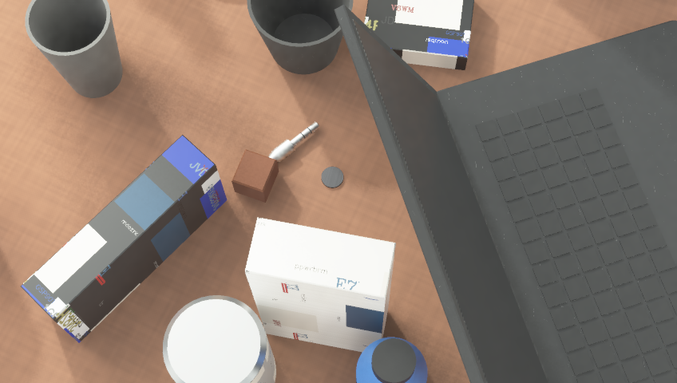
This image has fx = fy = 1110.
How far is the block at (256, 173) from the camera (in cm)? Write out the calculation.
Actual size ≈ 3.6 cm
Endpoints: (247, 196), (263, 156)
Size in pixels = √((263 − 247)² + (196 − 156)²) = 43 px
Distance = focal length × actual size / size in pixels = 1110 × 3.6 / 43 = 92.9 cm
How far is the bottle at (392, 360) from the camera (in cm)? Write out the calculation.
Actual size ≈ 4.7 cm
Endpoints: (358, 360), (425, 360)
Size in pixels = 425 − 358 = 67 px
Distance = focal length × actual size / size in pixels = 1110 × 4.7 / 67 = 77.9 cm
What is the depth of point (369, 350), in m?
0.781
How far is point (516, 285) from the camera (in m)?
0.895
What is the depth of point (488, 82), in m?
0.957
